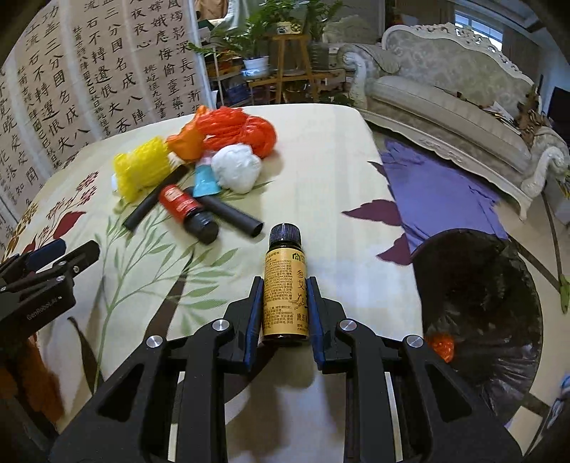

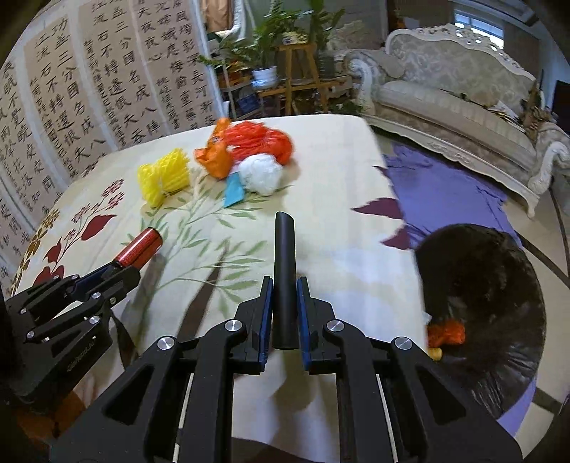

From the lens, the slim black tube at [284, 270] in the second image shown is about 126 mm away.
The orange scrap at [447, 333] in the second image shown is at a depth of 273 mm.
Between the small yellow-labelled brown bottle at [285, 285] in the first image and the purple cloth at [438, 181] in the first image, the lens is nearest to the small yellow-labelled brown bottle.
